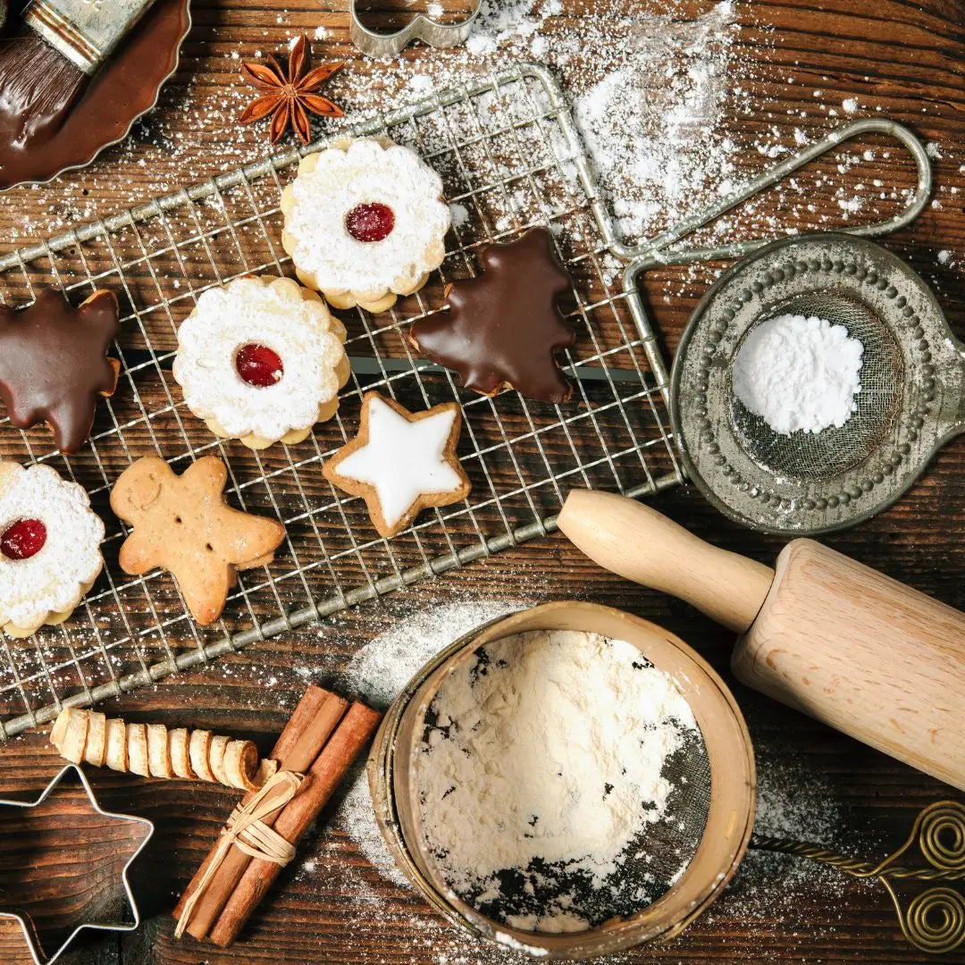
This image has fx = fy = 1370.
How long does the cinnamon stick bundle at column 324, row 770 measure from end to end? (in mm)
84 millimeters
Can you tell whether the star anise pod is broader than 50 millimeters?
No
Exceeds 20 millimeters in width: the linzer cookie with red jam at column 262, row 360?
Yes
